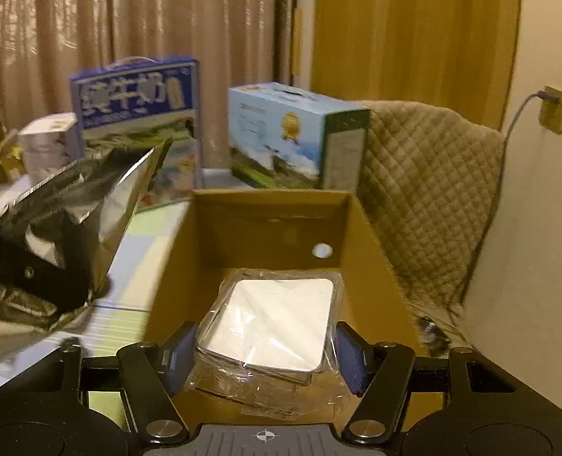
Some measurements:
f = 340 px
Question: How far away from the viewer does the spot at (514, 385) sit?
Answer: It's about 6.4 cm away.

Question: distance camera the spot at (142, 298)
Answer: It's roughly 44.4 cm from the lens.

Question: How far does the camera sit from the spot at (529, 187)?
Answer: 64.0 cm.

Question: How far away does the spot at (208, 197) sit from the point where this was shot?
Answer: 44.2 cm or so.

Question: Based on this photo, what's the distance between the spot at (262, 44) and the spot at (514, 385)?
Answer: roughly 151.0 cm

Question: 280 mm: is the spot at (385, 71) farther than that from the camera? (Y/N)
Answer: Y

